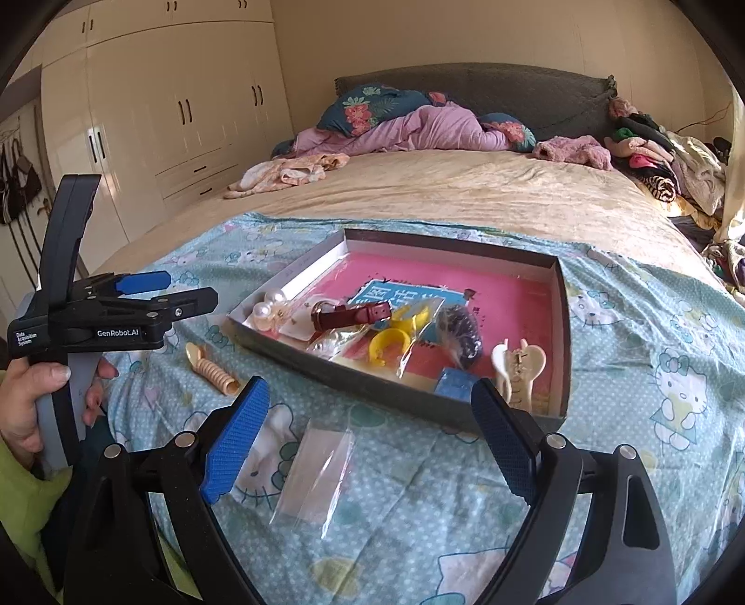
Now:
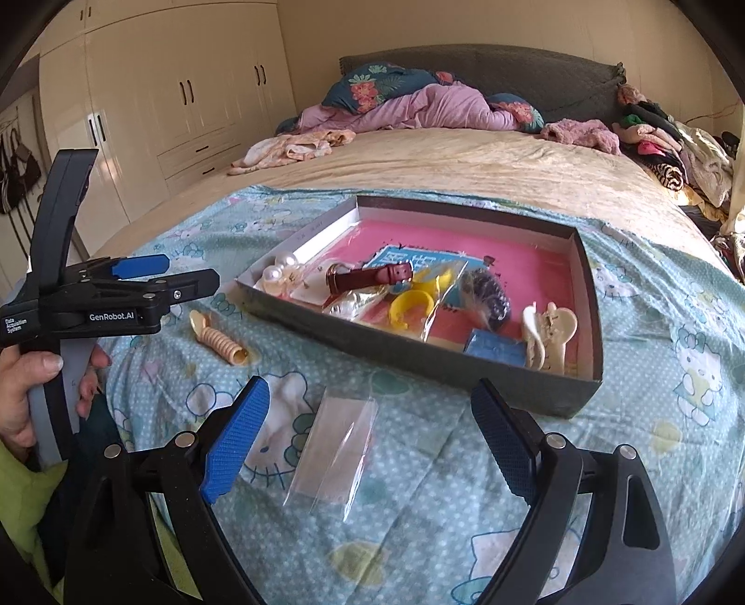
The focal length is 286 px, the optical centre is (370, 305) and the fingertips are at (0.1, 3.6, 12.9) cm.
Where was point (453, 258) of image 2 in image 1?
[434, 293]
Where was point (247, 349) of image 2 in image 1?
[238, 381]
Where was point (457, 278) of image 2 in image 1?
[433, 316]
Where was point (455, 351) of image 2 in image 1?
[425, 391]
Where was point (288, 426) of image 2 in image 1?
[275, 453]
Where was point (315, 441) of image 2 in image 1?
[298, 469]
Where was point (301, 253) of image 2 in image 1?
[289, 289]
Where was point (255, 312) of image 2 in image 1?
[247, 346]
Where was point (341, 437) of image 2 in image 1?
[320, 465]
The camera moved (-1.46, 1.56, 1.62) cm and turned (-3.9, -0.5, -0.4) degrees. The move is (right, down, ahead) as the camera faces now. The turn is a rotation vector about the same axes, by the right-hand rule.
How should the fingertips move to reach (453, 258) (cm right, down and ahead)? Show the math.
In image 1: (434, 293)
Lens distortion: too large to triangulate
Depth by eye ~ 29.3 cm
Right of the camera ~ 8.9 cm
Down from the camera ~ -5.0 cm
From the fingertips = (right, down, depth) - fingertips = (8.9, -5.0, 29.3) - (0.1, 3.6, 12.9) = (8.8, -8.6, 16.4) cm
Is that point where the fingertips would close? no
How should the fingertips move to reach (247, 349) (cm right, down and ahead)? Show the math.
In image 1: (238, 381)
Lens distortion: too large to triangulate
Depth by eye ~ 23.5 cm
Right of the camera ~ -10.9 cm
Down from the camera ~ 3.9 cm
From the fingertips = (right, down, depth) - fingertips = (-10.9, 3.9, 23.5) - (0.1, 3.6, 12.9) = (-11.0, 0.3, 10.6) cm
Is that point where the fingertips would close? no
